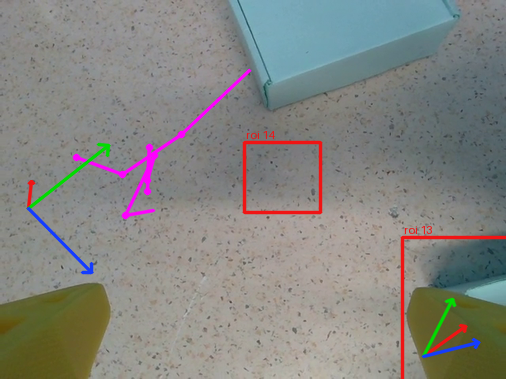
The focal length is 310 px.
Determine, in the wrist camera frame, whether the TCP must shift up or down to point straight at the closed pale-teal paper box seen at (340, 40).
up
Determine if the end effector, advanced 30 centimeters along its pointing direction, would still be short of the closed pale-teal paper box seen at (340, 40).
no
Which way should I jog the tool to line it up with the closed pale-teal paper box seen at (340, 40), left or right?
right
